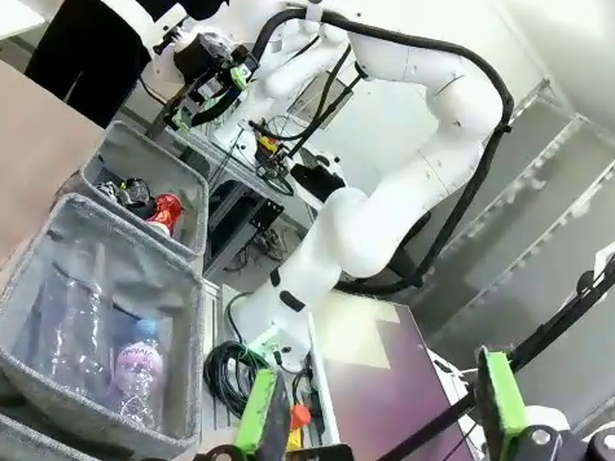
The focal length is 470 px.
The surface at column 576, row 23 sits 7.9 feet from the camera.
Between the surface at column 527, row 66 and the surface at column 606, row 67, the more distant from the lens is the surface at column 527, row 66.
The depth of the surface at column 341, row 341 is 3.8 feet.
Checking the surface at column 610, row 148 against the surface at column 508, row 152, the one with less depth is the surface at column 610, row 148.
